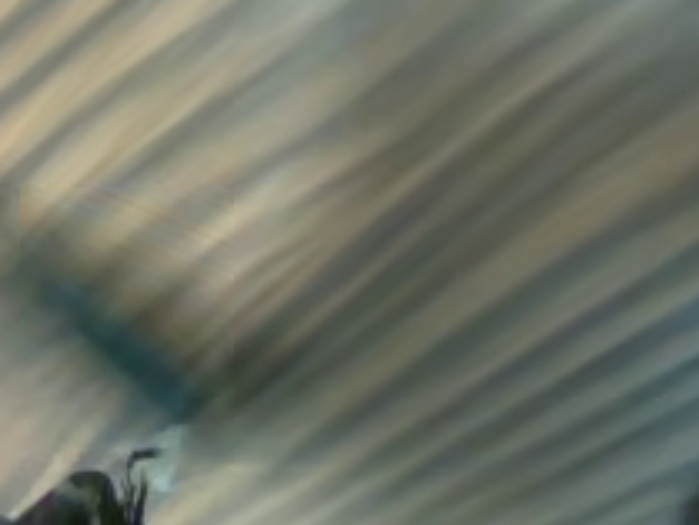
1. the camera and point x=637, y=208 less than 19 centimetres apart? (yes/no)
Yes.
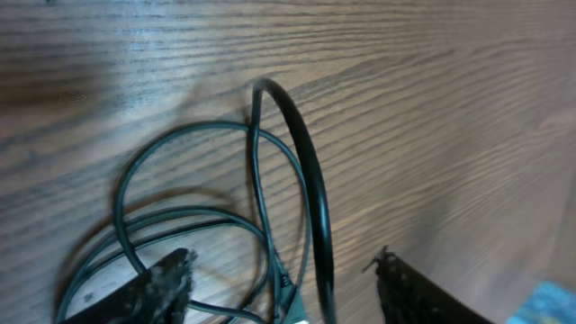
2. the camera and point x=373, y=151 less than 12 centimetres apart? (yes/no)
No.
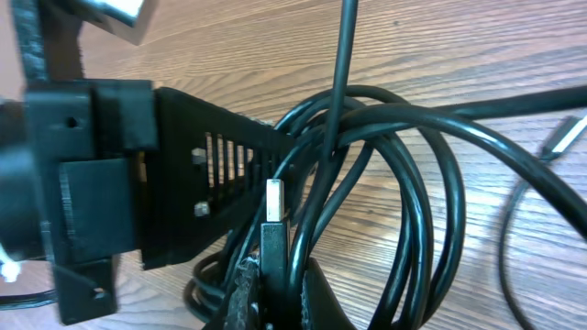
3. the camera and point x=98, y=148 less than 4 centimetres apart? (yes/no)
No.
